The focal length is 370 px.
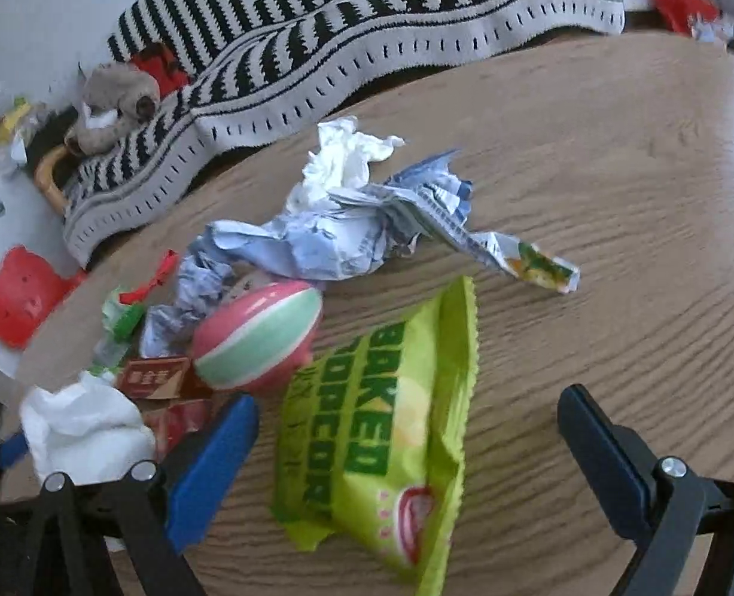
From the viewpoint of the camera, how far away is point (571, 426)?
0.096 metres

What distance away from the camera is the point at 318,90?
0.676 m

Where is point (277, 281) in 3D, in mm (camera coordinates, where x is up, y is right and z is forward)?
(6, -35, 140)

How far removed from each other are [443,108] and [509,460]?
0.840 feet

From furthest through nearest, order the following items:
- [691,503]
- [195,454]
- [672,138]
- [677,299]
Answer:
[672,138] → [677,299] → [195,454] → [691,503]

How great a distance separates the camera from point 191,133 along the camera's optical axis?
69.8 centimetres

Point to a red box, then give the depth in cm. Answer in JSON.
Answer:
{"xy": [156, 377], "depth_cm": 17.1}

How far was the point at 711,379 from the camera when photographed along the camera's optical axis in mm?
88

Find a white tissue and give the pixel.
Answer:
(84, 425)

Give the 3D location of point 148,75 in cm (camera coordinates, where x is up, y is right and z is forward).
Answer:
(66.8, -69.7, 82.8)

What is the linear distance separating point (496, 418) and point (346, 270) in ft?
0.267

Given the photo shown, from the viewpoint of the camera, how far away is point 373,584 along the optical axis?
103mm

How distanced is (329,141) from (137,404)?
0.650ft

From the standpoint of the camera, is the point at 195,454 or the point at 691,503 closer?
the point at 691,503

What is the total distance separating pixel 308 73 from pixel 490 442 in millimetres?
756

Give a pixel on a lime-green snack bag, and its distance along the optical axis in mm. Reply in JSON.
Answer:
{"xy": [389, 437], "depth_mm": 81}

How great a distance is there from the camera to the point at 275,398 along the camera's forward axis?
0.166 metres

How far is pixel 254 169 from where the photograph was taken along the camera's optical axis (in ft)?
1.072

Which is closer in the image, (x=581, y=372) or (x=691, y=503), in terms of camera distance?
(x=691, y=503)

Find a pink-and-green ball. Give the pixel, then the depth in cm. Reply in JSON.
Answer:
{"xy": [258, 341], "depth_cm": 12.7}

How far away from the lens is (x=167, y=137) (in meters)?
0.704
